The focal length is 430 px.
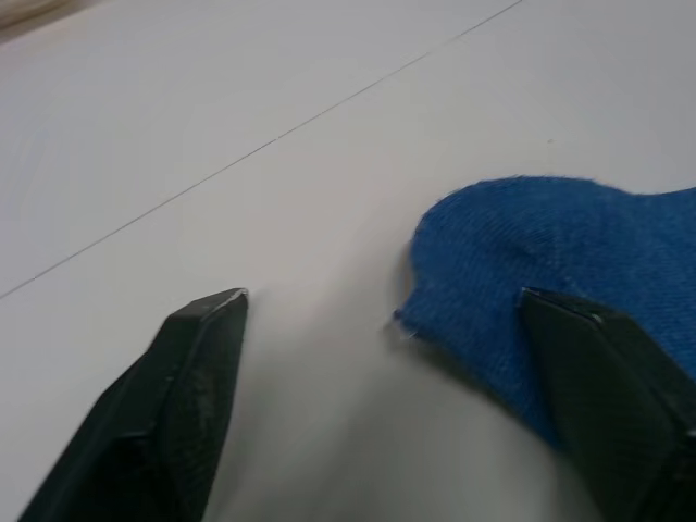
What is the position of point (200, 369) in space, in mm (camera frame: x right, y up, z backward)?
(-24, -18, -70)

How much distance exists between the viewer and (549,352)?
0.277ft

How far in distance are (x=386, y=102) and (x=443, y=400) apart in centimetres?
12.6

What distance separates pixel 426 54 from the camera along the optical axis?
0.20 metres

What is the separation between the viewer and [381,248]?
126 millimetres

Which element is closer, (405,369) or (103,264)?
(405,369)

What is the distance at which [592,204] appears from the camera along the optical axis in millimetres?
113

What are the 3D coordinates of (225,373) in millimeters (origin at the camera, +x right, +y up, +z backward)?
(-24, -23, -86)

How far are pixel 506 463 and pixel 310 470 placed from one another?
41 mm

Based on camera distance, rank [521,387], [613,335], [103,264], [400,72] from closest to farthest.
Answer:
1. [613,335]
2. [521,387]
3. [103,264]
4. [400,72]

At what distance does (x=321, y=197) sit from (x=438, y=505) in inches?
3.69

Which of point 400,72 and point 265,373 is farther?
point 400,72

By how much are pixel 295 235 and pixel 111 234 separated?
0.06 meters

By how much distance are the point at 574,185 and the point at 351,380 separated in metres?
0.08

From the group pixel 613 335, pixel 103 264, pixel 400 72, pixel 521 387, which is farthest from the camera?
pixel 400 72

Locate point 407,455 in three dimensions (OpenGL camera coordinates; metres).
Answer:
(0.013, -0.042, -0.091)

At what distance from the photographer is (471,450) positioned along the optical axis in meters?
0.09

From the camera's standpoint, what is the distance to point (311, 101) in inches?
7.20

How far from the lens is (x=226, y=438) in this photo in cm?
9.4

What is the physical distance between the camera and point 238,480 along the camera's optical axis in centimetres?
8.9

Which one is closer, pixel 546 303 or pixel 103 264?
pixel 546 303

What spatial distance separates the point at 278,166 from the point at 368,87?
0.06 m

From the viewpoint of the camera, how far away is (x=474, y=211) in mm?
109
